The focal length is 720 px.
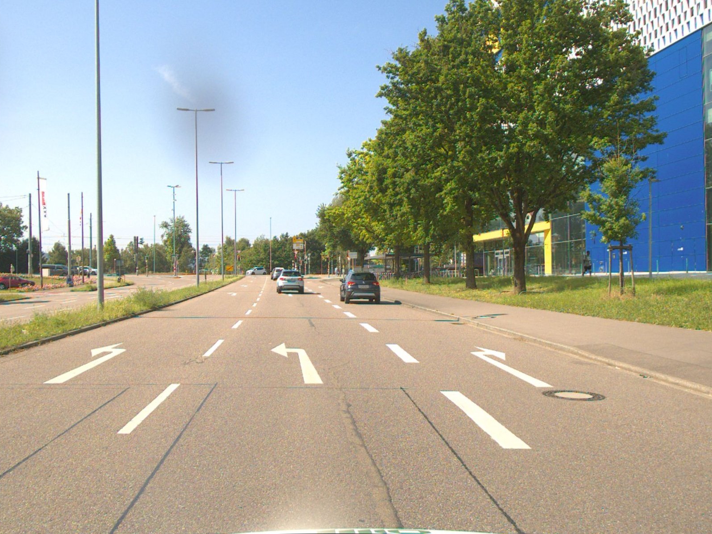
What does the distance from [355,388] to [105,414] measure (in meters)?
3.19

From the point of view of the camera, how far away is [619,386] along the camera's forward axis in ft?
32.6

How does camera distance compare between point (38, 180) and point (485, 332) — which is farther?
point (38, 180)

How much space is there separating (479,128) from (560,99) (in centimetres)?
383

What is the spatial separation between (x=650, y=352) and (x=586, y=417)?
5.81 meters

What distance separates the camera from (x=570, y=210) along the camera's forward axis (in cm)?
4554

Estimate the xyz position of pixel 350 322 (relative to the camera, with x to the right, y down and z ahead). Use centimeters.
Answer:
(-17, 154, 2088)

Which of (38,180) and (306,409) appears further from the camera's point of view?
(38,180)

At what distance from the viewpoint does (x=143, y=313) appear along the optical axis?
78.4 feet

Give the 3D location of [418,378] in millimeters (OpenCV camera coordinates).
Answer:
(883, 1501, 10245)

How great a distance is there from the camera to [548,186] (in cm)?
3515

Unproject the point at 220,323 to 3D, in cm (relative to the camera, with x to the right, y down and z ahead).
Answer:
(-371, 148, 1962)

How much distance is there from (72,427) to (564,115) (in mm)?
30833

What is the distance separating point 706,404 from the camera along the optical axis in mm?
8598

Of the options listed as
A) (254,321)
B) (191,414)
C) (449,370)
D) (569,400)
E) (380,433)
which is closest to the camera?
(380,433)

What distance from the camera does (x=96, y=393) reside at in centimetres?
857

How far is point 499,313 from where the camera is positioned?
23.5m

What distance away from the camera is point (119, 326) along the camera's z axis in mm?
18498

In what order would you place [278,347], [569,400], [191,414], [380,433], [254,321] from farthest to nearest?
1. [254,321]
2. [278,347]
3. [569,400]
4. [191,414]
5. [380,433]

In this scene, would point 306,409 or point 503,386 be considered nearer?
point 306,409

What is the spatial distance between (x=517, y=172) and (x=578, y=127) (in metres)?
4.43

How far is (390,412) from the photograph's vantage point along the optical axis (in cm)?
766

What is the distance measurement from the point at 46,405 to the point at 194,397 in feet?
5.30
